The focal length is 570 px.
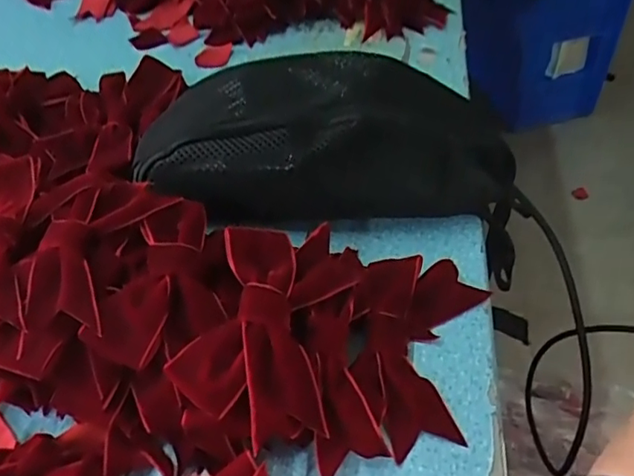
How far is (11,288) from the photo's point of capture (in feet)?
1.016

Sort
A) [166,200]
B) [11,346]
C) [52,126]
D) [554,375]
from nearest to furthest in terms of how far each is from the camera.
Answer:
[11,346]
[166,200]
[52,126]
[554,375]

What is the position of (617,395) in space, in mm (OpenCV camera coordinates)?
(503, 263, 955)

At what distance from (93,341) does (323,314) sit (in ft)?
0.410

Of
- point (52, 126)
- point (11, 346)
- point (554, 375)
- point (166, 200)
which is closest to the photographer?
point (11, 346)

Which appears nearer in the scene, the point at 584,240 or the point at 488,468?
the point at 488,468

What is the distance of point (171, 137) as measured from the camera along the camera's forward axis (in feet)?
1.329

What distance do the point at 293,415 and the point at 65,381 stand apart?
126 mm

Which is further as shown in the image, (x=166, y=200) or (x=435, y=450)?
(x=166, y=200)

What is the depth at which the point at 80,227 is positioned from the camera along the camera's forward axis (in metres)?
0.332

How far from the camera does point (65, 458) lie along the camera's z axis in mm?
318

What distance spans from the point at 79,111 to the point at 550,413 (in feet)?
2.423

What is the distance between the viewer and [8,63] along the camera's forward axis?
578mm

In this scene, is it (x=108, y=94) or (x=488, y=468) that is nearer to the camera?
(x=488, y=468)

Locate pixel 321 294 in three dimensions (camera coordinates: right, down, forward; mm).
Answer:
(2, 33, 333)

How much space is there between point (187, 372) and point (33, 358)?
8.1 cm

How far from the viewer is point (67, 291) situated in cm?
30.6

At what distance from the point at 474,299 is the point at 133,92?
0.335m

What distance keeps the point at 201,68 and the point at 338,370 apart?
0.373 meters

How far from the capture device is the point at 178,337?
0.989 feet

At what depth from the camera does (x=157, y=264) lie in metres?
0.325

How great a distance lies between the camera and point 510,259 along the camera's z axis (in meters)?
0.448

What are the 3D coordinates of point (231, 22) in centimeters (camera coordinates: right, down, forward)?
(-8.9, -22.5, 59.5)
